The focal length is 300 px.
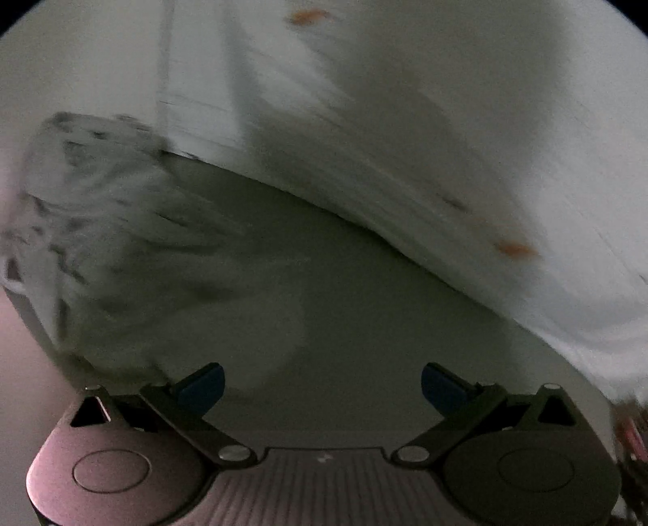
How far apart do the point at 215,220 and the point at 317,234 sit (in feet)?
0.431

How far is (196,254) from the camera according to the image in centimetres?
29.2

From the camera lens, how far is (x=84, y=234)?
0.805 feet

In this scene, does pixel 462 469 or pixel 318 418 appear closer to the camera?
pixel 462 469

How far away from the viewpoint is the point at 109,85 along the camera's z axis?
26.6 centimetres

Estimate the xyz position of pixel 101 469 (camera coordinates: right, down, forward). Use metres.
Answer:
(-0.049, 0.038, 0.044)

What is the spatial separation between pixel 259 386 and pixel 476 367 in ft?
0.885

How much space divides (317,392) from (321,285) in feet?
0.408

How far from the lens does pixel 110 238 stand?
25.8 centimetres

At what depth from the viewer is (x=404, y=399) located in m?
0.280

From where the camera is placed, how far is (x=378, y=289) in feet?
1.195

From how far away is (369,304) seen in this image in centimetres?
34.2

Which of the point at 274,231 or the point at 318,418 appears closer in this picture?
the point at 318,418

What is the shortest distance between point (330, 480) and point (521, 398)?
0.069 meters

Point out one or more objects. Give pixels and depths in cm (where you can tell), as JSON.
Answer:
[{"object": "grey table", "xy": [344, 304], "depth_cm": 32.9}, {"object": "crumpled patterned cloth", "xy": [121, 242], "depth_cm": 26.1}, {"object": "big white garment", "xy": [425, 121]}]

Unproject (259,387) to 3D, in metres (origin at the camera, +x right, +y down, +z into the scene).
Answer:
(-0.054, 0.076, 0.233)

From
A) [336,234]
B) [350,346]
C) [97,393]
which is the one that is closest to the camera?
[97,393]

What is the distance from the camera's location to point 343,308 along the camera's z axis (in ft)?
1.061
